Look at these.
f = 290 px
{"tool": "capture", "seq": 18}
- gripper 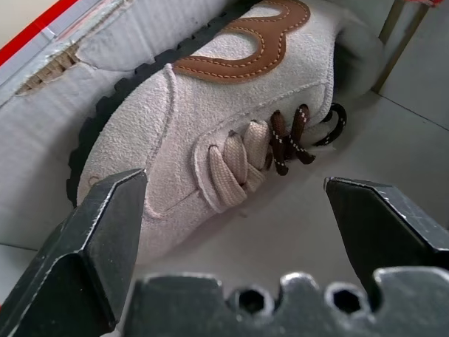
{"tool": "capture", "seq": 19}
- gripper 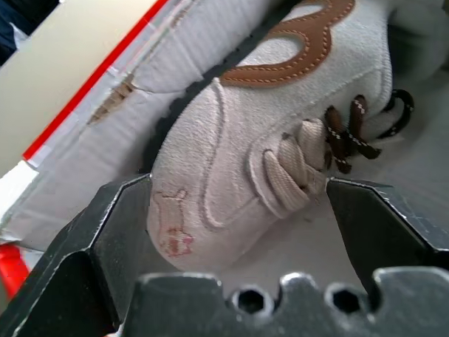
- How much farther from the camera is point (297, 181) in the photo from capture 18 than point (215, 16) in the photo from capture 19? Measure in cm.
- 2.7 cm
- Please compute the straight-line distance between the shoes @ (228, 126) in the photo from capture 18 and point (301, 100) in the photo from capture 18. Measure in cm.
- 3.1 cm
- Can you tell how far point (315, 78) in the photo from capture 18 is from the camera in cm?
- 11.6 cm
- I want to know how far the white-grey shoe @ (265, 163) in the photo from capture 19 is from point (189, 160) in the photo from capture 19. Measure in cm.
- 3.0 cm
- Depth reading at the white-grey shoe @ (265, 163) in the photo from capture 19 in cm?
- 11.6 cm
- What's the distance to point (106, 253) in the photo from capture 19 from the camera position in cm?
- 6.2 cm
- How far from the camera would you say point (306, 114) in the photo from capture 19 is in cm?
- 11.4 cm
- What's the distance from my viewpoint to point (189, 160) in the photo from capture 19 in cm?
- 11.7 cm
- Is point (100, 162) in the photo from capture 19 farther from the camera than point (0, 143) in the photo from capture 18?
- Yes
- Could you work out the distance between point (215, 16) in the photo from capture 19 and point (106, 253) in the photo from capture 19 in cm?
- 11.4 cm
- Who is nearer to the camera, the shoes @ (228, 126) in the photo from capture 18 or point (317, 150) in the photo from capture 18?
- The shoes @ (228, 126) in the photo from capture 18
